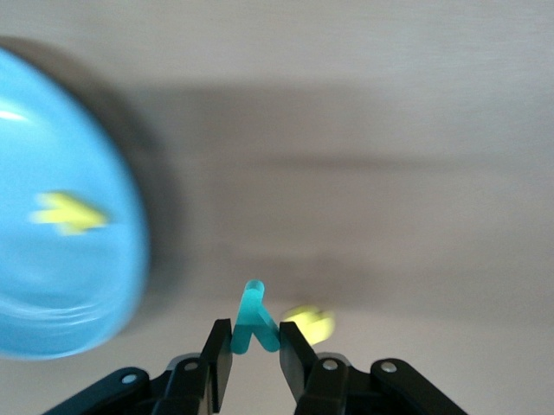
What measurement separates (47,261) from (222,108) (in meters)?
0.154

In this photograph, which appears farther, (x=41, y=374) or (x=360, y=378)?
(x=41, y=374)

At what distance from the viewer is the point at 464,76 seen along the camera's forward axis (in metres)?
0.149

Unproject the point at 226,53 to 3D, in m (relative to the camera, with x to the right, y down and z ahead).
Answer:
(-0.025, -0.075, 0.159)

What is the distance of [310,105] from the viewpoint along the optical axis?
0.535 ft

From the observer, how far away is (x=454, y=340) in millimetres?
201

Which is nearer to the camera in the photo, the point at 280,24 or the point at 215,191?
the point at 280,24

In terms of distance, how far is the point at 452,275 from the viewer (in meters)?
0.186

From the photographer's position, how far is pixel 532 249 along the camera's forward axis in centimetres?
17.4

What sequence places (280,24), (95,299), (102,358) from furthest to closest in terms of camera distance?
(102,358), (95,299), (280,24)

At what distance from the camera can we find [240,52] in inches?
6.23

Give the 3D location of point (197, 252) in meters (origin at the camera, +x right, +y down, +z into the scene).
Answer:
(-0.049, 0.025, 0.202)

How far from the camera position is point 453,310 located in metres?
0.193

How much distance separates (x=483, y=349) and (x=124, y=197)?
0.225 m

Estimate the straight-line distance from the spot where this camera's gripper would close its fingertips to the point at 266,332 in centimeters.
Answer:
2.4

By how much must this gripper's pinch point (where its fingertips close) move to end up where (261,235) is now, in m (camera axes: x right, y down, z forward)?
(0.000, -0.048, 0.028)

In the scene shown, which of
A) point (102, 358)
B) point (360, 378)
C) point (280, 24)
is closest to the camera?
point (360, 378)

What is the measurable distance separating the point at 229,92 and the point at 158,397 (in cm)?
13.3

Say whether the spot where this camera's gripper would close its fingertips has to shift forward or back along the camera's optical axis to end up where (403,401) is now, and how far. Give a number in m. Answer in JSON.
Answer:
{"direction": "back", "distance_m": 0.070}

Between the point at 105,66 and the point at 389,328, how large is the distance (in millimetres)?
215

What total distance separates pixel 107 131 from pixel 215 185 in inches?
2.58

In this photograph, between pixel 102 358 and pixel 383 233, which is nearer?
pixel 383 233

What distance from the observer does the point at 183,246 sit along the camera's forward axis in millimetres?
202

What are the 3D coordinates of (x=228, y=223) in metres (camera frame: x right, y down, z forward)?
(-0.029, 0.007, 0.193)

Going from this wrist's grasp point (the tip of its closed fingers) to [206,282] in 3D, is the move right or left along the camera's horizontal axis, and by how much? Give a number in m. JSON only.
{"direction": "left", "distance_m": 0.035}

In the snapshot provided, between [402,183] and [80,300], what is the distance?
0.698 ft

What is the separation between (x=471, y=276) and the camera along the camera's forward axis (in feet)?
0.604
